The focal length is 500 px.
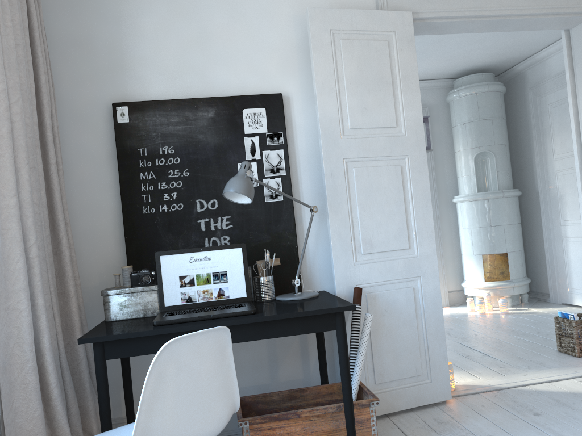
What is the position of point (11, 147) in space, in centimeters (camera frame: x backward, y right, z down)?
(-200, -111, -32)

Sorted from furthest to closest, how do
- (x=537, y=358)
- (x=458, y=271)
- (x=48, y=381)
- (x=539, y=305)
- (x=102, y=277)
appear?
(x=458, y=271), (x=539, y=305), (x=537, y=358), (x=102, y=277), (x=48, y=381)

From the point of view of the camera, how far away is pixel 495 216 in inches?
226

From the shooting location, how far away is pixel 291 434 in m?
2.32

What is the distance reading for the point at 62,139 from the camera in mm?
2775

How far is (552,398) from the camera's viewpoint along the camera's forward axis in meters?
2.90

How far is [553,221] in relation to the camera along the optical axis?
18.5 feet

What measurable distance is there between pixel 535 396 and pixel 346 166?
1.75 metres

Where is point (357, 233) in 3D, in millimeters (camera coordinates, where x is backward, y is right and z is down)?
(-2860, 379, 33)

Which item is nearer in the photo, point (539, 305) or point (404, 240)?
point (404, 240)

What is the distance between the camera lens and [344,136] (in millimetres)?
2852

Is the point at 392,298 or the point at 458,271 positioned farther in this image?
the point at 458,271

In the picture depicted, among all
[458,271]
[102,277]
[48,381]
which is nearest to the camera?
[48,381]

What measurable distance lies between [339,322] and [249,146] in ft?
3.88

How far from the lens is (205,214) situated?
2.82 metres

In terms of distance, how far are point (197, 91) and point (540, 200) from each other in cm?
452

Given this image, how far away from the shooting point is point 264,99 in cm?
289

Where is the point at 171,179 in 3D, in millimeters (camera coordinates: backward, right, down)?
(-2802, -662, -265)

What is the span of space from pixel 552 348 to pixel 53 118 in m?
3.83

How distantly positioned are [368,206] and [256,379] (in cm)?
118

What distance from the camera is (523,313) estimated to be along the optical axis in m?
5.35

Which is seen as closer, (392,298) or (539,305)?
(392,298)

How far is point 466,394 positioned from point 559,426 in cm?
63
